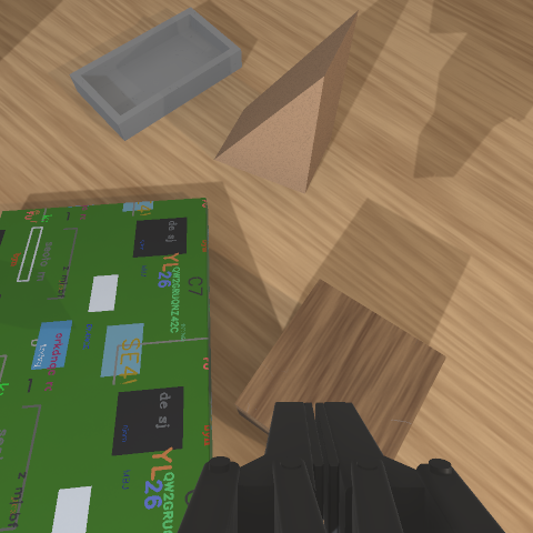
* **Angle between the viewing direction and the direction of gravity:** 24 degrees
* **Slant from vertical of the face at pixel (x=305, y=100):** 0 degrees
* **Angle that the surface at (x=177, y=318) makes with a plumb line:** 78 degrees
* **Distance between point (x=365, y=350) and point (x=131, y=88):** 266 millimetres
